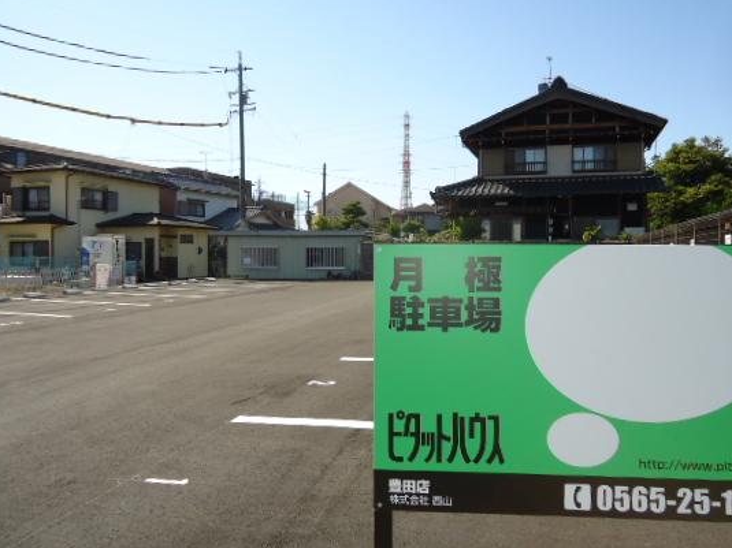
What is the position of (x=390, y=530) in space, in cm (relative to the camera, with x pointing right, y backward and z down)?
(9, -221, 98)

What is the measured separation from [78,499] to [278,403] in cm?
247

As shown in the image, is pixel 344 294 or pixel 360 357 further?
pixel 344 294

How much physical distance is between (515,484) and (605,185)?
20.2 metres

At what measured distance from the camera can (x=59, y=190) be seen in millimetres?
29620

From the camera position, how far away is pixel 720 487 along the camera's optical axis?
2.02 m

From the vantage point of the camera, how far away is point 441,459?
2.16 metres

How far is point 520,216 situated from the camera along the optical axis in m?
20.7

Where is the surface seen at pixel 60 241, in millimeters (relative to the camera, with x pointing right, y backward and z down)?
(-15404, -29369, -1673)

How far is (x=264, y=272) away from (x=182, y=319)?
20.3m

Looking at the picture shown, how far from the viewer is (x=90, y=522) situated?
341 centimetres

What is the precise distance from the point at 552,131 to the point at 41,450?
2107cm

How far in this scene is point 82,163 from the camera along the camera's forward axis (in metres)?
43.2

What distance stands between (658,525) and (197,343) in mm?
8293

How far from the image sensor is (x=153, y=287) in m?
25.5

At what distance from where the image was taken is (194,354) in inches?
357

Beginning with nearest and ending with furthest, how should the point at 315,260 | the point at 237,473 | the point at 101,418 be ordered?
the point at 237,473 < the point at 101,418 < the point at 315,260

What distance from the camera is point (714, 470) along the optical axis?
2.02 meters

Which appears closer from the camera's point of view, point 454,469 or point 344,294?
point 454,469

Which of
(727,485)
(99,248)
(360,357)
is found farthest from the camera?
(99,248)

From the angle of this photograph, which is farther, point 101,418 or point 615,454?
point 101,418

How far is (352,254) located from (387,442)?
31.2 m

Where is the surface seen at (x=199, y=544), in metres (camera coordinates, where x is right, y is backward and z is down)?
(-0.89, -3.13, 1.44)
